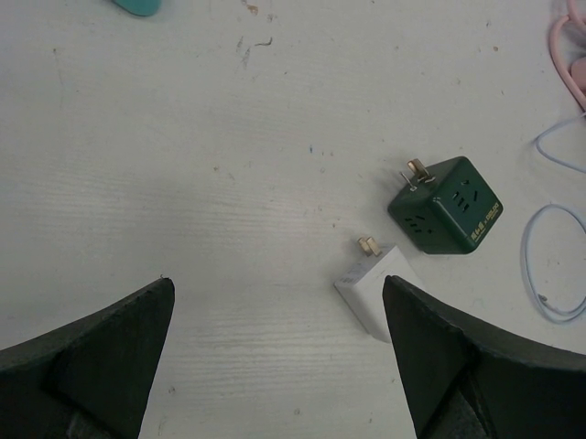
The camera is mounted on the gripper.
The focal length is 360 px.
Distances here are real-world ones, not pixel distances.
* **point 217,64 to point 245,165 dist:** 7.9 centimeters
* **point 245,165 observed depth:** 26.6 centimeters
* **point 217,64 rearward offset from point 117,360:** 16.5 centimeters
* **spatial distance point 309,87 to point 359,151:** 6.7 centimeters
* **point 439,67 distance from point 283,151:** 18.6 centimeters
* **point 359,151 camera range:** 30.2 centimeters
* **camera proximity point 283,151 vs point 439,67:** point 283,151
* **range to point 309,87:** 29.0 centimeters
